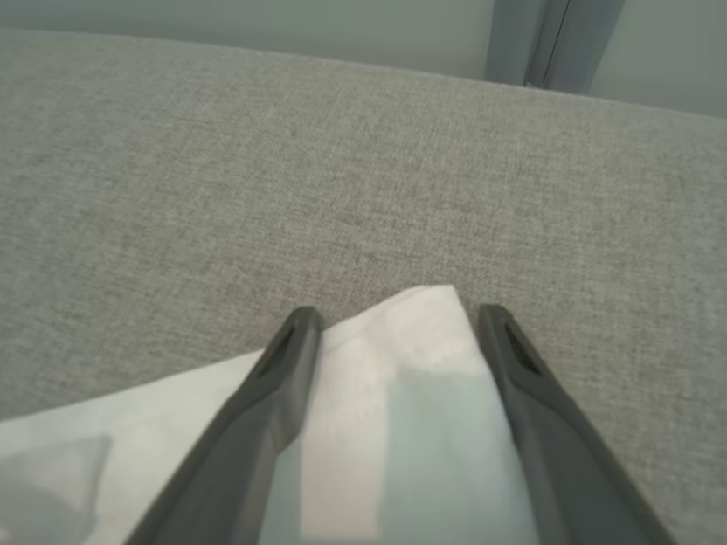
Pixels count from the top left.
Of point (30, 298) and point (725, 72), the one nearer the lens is point (30, 298).
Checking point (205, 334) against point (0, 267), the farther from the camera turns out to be point (0, 267).
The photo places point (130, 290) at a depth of 139 millimeters.
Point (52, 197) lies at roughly 164 millimeters from the camera.
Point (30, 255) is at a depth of 153 millimeters.
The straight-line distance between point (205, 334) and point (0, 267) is 90 millimeters.
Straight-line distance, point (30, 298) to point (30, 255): 18 millimeters.
